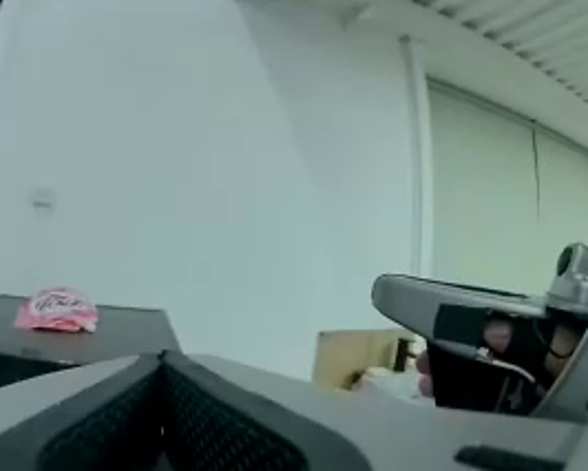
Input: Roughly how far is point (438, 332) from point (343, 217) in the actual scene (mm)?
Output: about 1580 millimetres
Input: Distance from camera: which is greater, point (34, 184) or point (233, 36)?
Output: point (233, 36)
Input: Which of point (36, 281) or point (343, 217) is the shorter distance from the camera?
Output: point (36, 281)
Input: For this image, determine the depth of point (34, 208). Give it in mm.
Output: about 1067 millimetres
